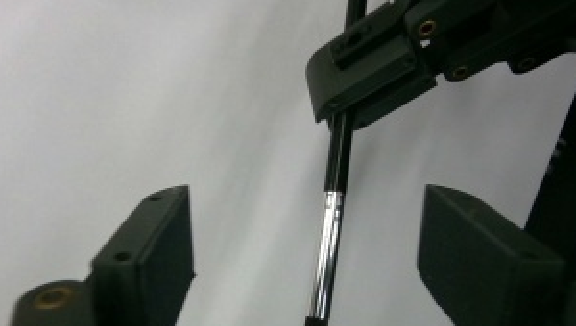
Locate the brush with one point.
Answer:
(329, 234)

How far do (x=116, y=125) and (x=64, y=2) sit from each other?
2.73 inches

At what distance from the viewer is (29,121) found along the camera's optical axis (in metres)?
0.194

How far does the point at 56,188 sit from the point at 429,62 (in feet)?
0.552

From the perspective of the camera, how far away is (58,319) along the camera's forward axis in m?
0.059

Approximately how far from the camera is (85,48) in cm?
20.3

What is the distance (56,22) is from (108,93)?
46mm

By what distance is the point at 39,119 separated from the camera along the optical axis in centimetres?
19.5

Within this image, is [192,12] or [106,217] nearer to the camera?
[106,217]

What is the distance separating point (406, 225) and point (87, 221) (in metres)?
0.151

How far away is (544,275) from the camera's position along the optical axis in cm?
6.7

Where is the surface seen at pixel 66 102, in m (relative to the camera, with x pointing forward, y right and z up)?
(0.197, -0.107, 0.029)

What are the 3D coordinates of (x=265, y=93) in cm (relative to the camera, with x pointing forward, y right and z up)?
(20.7, -1.1, 3.4)

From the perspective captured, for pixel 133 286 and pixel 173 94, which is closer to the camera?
pixel 133 286

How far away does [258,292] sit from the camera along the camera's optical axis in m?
0.189

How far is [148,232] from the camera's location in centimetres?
7.8

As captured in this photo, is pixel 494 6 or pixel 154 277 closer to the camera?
pixel 154 277

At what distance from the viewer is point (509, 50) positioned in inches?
5.44
